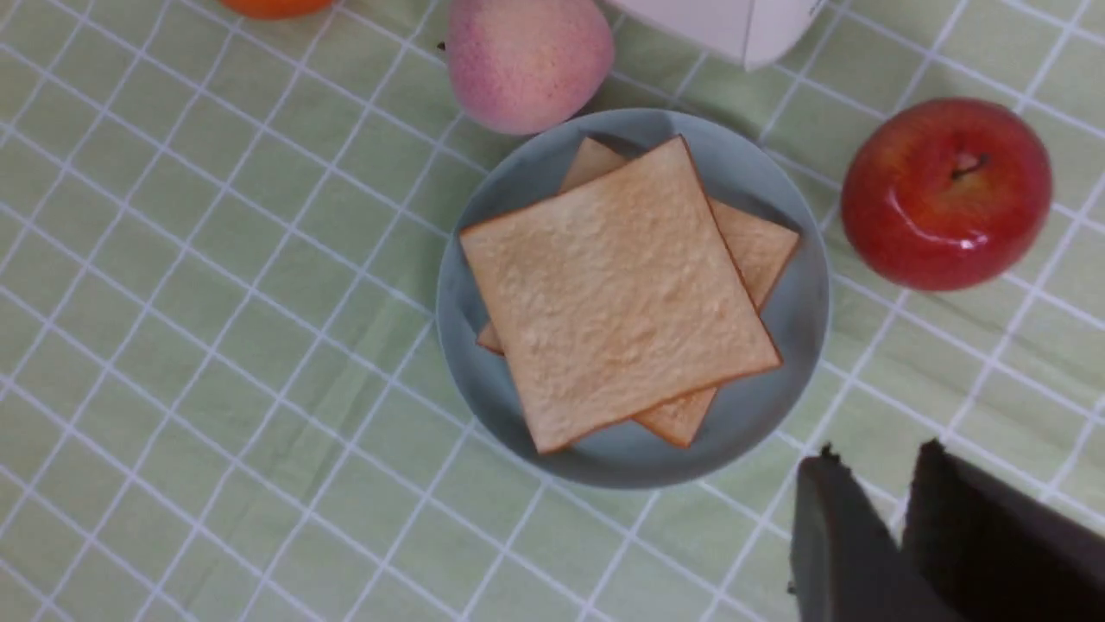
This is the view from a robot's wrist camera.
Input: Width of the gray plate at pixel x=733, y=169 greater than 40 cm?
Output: no
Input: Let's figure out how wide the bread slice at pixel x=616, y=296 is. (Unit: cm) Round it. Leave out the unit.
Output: 11
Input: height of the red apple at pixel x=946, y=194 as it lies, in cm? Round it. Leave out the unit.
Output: 7
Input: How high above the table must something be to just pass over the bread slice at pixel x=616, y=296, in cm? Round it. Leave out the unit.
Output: 4
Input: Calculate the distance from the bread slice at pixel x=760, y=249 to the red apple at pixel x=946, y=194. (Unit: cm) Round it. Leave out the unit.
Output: 8
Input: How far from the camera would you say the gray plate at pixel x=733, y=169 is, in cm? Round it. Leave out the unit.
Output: 38
